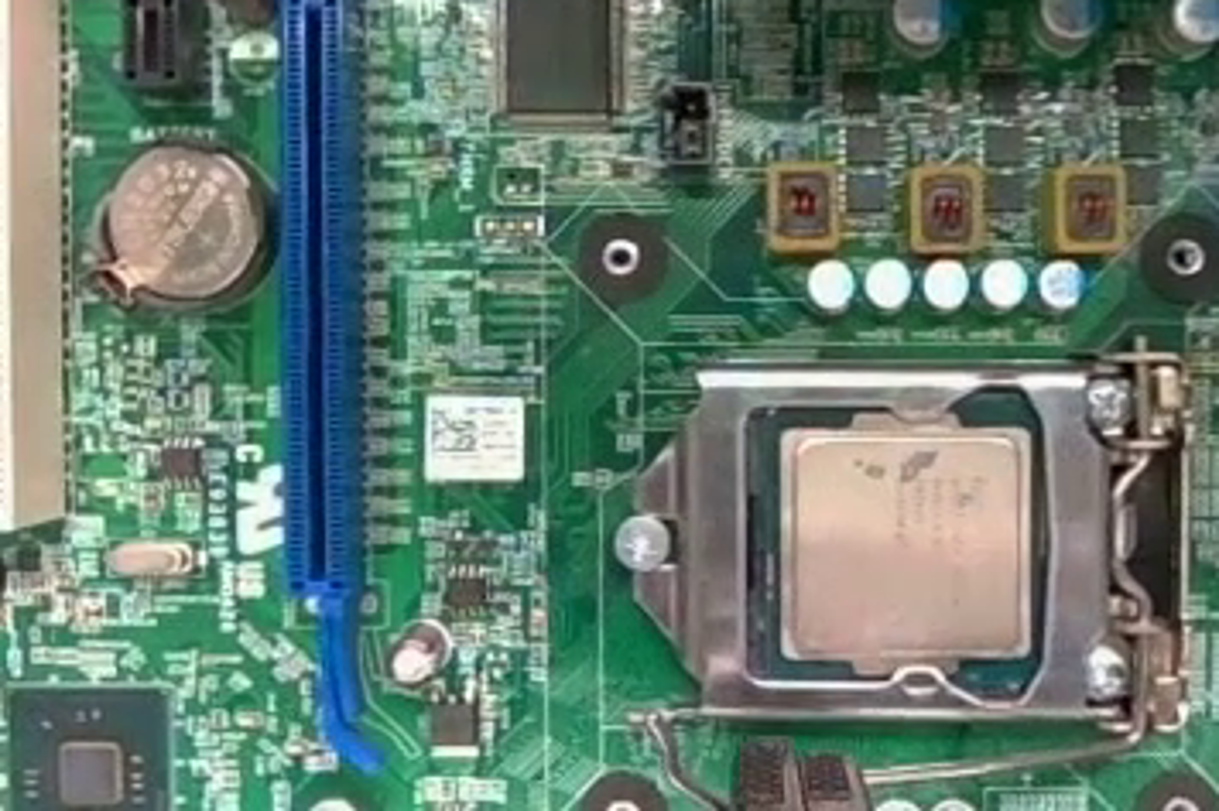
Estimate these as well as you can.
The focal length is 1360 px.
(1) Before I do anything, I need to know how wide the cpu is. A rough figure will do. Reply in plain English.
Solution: It measures about 3 cm.
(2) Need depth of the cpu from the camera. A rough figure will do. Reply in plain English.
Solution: 17 cm, roughly.
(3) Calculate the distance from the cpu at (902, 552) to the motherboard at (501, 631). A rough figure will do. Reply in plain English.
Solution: It comes to 5 cm.
